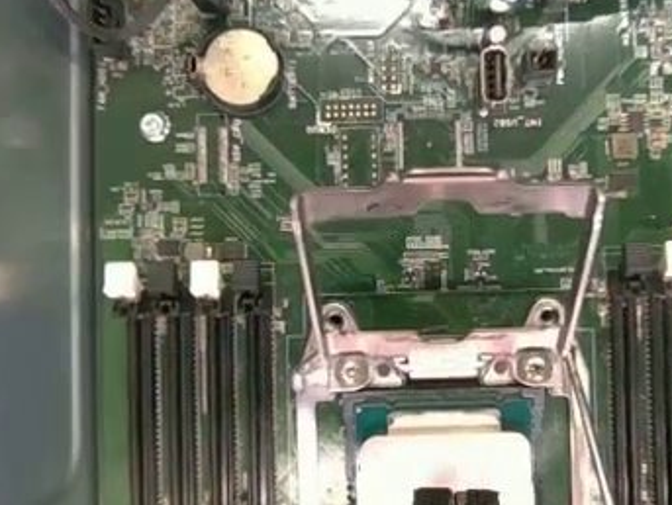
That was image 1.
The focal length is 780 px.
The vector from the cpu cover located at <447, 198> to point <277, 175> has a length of 45 millimetres.
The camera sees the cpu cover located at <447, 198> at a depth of 201 millimetres.
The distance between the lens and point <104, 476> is 209 millimetres.
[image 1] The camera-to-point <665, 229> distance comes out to 196 millimetres.
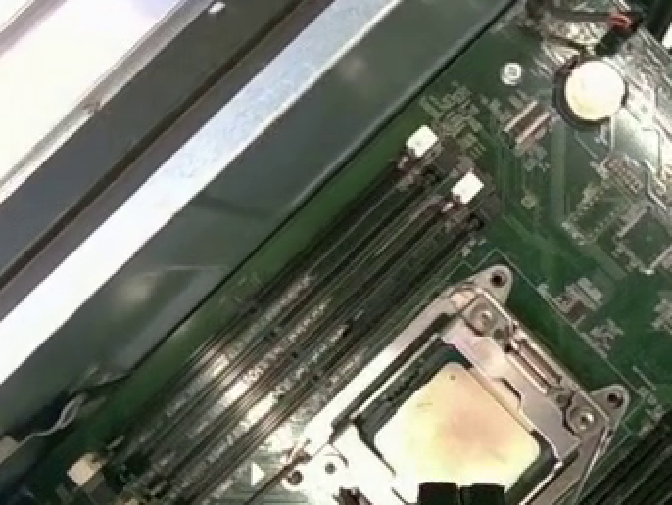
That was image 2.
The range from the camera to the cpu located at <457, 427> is 249 millimetres.
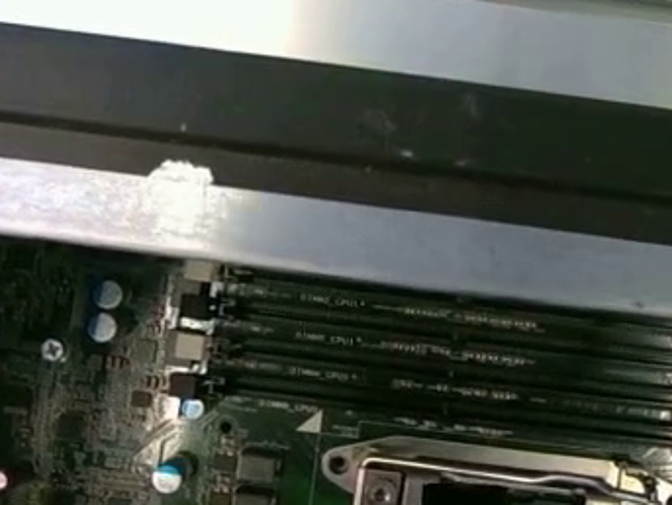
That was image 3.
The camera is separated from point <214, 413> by 220 millimetres.
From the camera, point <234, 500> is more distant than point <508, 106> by 146 millimetres.
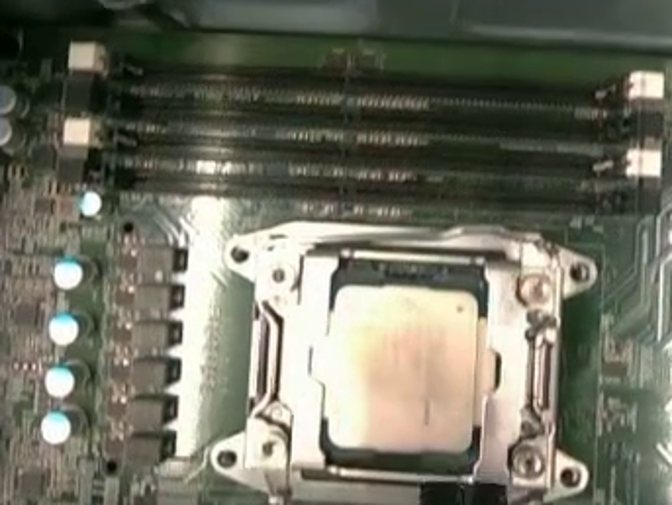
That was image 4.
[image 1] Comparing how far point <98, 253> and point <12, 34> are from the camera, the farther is point <98, 253>.
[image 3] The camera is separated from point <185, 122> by 70 millimetres.
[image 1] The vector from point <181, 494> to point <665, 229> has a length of 143 millimetres.
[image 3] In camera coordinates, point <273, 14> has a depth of 246 millimetres.
